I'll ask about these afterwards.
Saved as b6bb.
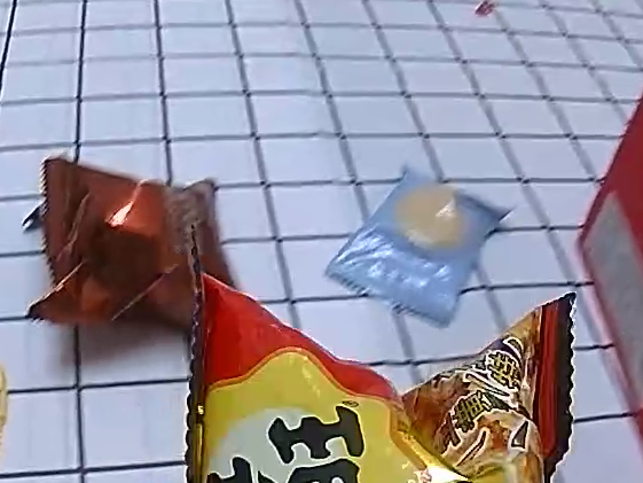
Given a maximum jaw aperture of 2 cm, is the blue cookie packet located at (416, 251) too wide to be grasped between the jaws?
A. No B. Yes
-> B
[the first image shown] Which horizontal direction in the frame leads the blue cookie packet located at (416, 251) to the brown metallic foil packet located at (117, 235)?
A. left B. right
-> A
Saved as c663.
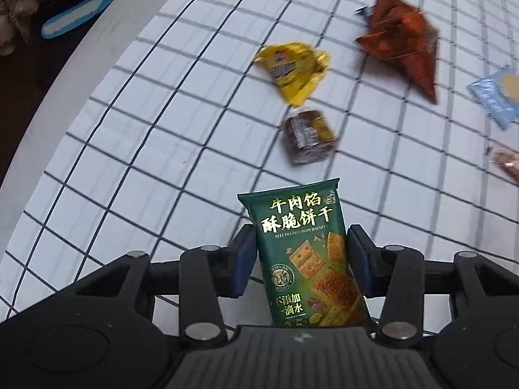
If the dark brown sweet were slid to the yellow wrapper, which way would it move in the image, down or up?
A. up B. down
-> A
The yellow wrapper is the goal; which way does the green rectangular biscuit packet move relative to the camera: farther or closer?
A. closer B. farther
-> B
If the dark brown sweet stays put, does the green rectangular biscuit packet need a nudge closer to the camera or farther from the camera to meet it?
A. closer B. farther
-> B
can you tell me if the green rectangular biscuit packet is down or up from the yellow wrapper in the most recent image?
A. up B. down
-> B
